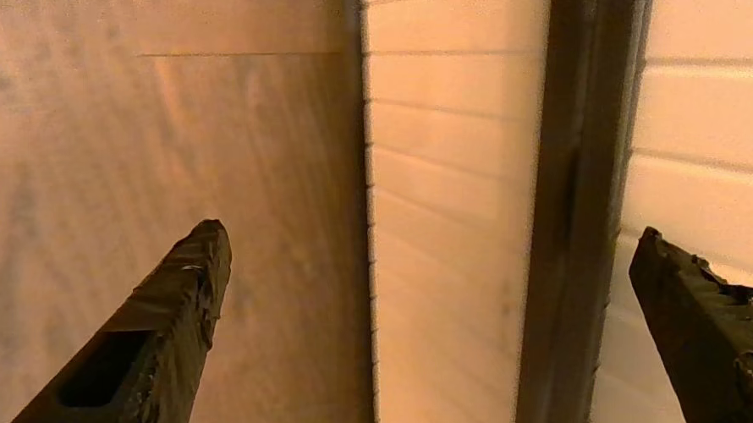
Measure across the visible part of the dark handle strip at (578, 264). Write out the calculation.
True size ~ 2.5 cm
Edge pixels: (528, 258), (611, 269)
Size in the image = sqrt((611 - 528)**2 + (269 - 258)**2) = 84 px
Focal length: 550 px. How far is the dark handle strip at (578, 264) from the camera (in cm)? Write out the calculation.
Distance = focal length * true size / size in the image = 550 * 2.5 / 84 = 16.4 cm
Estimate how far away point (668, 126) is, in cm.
13.1
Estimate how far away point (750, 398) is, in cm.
8.3
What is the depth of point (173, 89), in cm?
33.6
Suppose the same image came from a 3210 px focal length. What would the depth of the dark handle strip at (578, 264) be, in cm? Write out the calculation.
Distance = focal length * true size / size in the image = 3210 * 2.5 / 84 = 95.5 cm
